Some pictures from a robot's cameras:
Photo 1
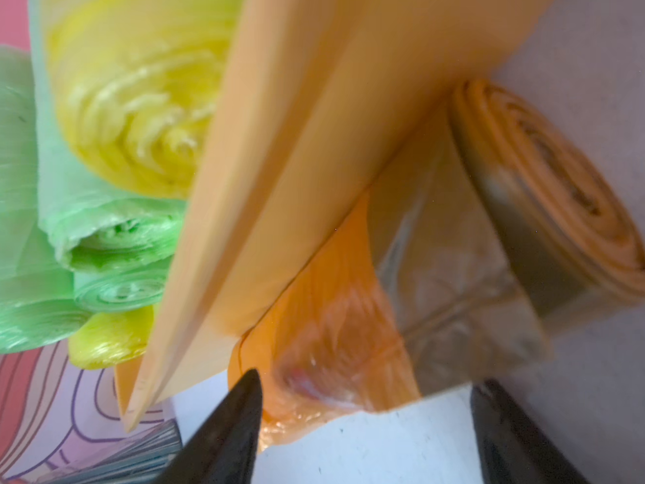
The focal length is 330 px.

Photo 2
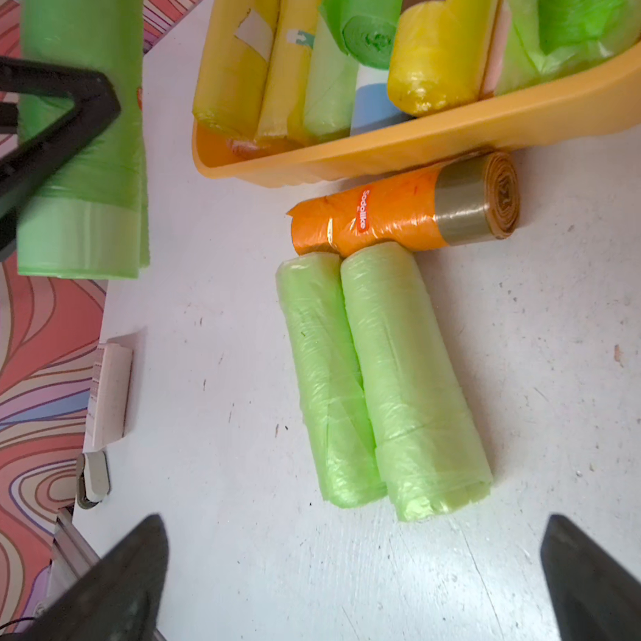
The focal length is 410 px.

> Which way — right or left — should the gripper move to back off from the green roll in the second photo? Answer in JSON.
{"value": "left"}
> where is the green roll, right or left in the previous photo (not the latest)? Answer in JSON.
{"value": "left"}
